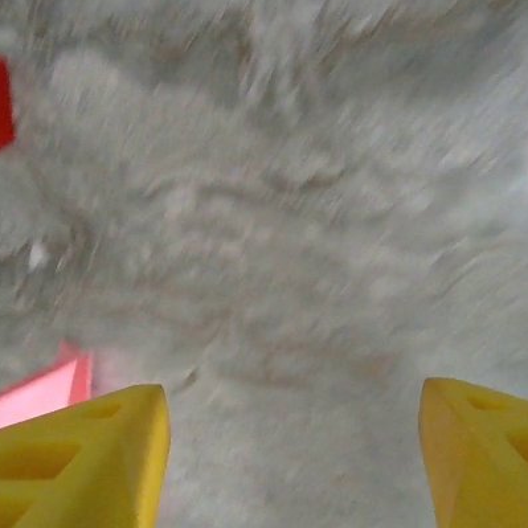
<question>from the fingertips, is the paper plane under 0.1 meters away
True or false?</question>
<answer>False.</answer>
